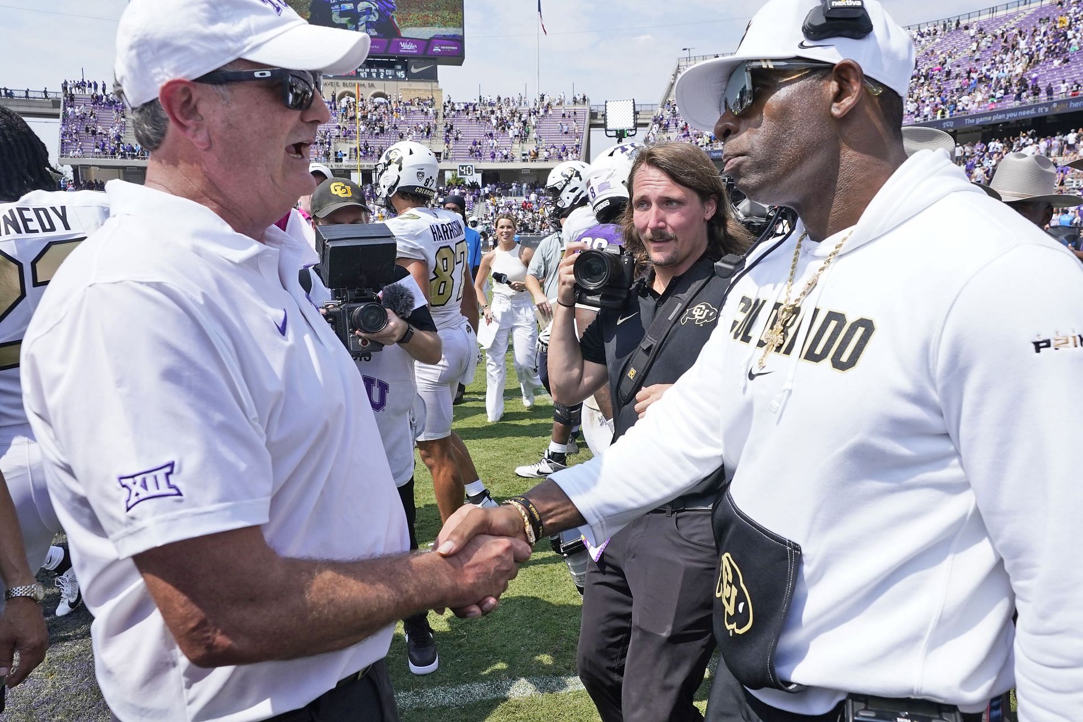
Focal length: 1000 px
Operator: Depth-wise, the spot at pixel x=914, y=365 or the white football helmet seen at x=611, y=180: which comes first?
Robot: spot at pixel x=914, y=365
Operator: Give the depth of the spot at pixel x=598, y=496 relative to the camera. Answer in feet. A rough figure will do. Leave out the unit.
Robot: 7
Operator: Guess how far the football player seen at x=447, y=307 is from the lens. Answer in feet. A rough figure will do. Leave out the unit.
Robot: 15
Operator: How much distance separates the camera from the black camera seen at x=356, y=280, in feet? A rough figure will do. Leave out the unit.
Robot: 10
Operator: Where along the depth axis is the spot at pixel x=160, y=38, counting from the camera, in feet? A rough figure will do. Leave out the unit.
Robot: 6
Operator: When you look at this picture and think about how far things are from the camera, which would you say is nearer, the spot at pixel x=157, y=122 or the photographer seen at x=393, y=387?
Robot: spot at pixel x=157, y=122
